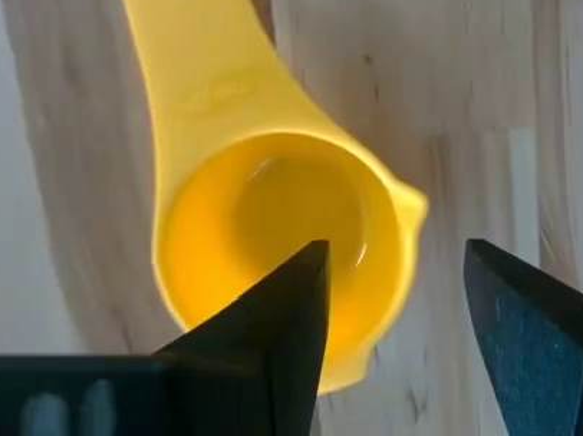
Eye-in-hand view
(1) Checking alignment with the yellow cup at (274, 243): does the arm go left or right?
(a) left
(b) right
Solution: a
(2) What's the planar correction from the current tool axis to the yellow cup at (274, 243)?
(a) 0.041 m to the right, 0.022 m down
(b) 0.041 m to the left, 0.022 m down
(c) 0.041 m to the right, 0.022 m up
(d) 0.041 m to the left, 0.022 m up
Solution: b
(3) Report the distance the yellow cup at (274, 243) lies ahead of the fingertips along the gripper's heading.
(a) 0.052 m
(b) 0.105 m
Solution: a
